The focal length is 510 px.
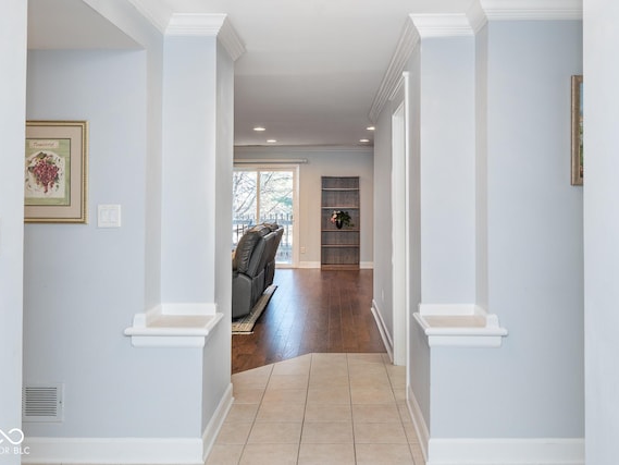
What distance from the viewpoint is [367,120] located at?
20.9 ft

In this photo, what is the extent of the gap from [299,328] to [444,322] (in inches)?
113

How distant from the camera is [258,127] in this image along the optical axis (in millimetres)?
7102

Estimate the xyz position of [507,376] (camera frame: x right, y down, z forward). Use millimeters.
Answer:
(943, 684, 2436)

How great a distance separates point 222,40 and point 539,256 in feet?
6.67

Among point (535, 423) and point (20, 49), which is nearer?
point (20, 49)

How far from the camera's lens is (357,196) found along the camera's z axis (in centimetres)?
1038

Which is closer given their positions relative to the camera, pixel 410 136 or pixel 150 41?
pixel 150 41

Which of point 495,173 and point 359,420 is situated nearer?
point 495,173

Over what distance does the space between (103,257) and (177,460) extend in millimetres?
1035

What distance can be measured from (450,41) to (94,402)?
256 centimetres

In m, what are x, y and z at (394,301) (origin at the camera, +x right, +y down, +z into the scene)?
(0.67, 0.54, 4.08)

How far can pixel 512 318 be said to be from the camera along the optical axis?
245 centimetres

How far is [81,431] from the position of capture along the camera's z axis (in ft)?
8.20

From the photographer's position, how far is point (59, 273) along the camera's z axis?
2.53m

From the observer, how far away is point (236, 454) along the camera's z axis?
2.55 meters

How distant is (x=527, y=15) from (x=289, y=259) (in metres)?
8.42

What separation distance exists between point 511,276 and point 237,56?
213cm

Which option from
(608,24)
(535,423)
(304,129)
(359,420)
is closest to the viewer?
(608,24)

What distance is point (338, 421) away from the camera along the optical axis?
2.94m

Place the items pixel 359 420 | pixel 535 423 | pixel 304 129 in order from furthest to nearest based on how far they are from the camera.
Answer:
1. pixel 304 129
2. pixel 359 420
3. pixel 535 423

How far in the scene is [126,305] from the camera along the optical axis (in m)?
2.51

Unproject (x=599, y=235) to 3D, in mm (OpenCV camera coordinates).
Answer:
(715, 8, 1255)
